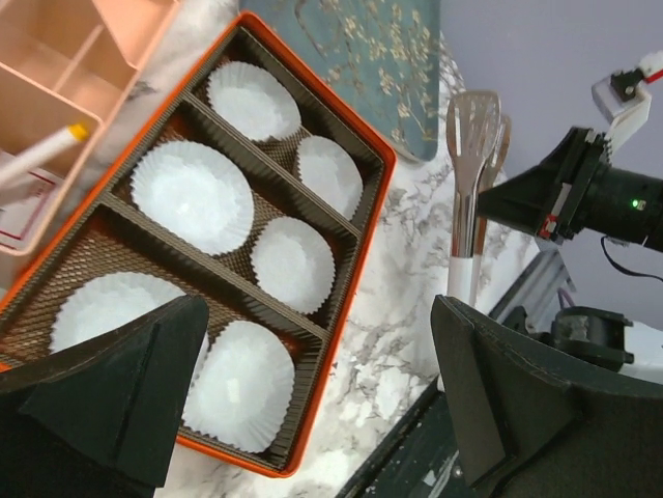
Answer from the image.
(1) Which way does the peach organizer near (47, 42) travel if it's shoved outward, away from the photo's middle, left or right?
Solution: left
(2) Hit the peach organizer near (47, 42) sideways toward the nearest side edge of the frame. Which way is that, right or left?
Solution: left
